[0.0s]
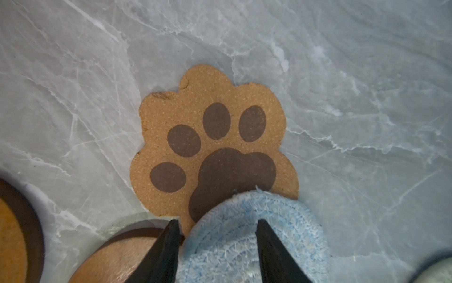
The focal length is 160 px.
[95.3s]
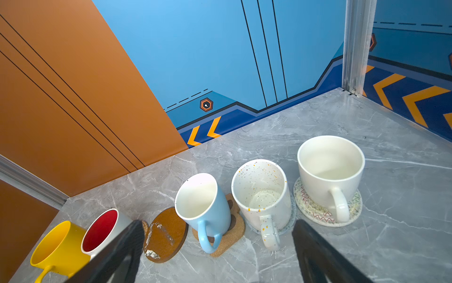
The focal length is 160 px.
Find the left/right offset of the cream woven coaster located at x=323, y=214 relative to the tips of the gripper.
Right by 0.181m.

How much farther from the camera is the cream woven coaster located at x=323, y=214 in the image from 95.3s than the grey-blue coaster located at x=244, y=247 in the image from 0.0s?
0.170m.

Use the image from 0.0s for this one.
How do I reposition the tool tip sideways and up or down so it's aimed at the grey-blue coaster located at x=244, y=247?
Right by 0.017m, down by 0.021m.

